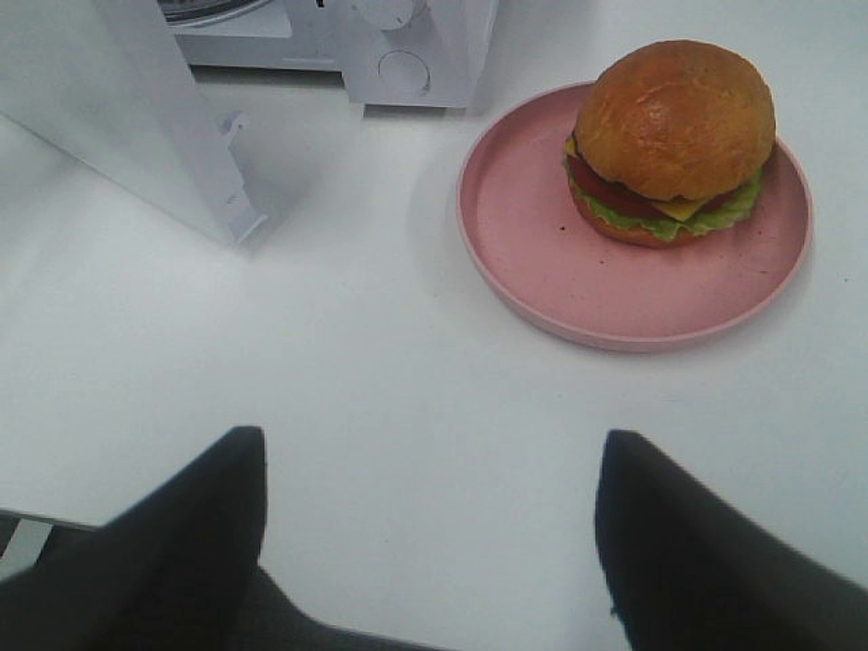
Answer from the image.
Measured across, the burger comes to 9.7 centimeters.
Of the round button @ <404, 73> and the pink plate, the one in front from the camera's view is the pink plate.
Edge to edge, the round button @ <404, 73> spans 3.4 centimeters.
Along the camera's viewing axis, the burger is 33.4 centimeters out.
